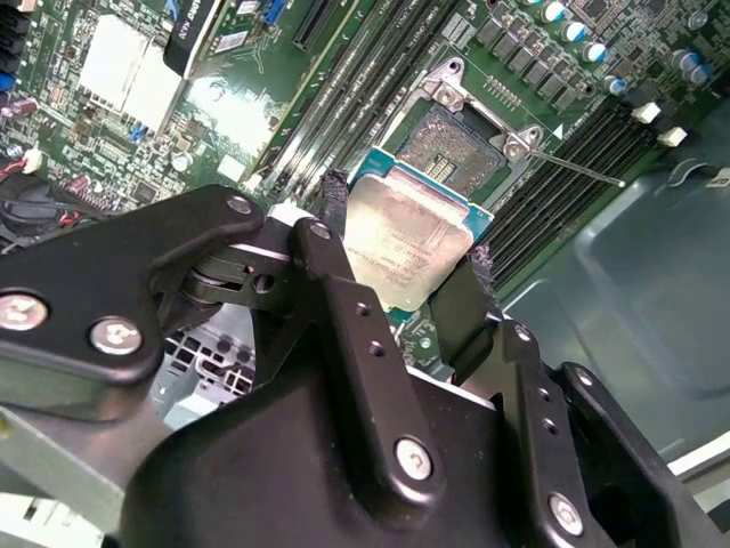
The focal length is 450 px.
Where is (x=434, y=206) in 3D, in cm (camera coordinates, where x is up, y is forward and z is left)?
(2.0, 14.0, -2.2)

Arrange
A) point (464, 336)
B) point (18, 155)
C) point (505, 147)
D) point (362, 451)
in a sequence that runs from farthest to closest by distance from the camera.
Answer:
point (18, 155) > point (505, 147) > point (464, 336) > point (362, 451)

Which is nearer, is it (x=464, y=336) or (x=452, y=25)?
(x=464, y=336)

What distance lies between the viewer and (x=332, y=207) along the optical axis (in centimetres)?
12.7

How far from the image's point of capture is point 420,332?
314mm

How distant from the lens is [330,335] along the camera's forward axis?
7.9 centimetres

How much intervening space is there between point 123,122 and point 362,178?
18.2cm

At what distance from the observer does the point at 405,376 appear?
76 millimetres

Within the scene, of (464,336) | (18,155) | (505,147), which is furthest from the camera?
(18,155)

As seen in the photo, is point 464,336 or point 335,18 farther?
point 335,18

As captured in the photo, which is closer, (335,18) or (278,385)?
(278,385)

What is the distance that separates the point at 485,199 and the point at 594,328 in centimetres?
9.0

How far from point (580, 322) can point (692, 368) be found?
64mm

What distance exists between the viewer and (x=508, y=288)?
28.8cm

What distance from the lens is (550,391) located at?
0.096 meters

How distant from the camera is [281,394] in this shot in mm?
69

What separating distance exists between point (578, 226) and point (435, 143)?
0.100 m

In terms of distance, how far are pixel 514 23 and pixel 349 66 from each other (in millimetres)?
81

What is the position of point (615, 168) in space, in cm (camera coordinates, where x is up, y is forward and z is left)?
(5.6, 24.5, -13.7)

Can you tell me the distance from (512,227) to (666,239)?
0.077 m

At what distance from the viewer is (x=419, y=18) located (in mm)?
213

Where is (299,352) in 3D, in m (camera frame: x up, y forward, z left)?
(-0.016, 0.091, 0.013)

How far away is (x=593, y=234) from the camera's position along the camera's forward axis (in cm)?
26.2
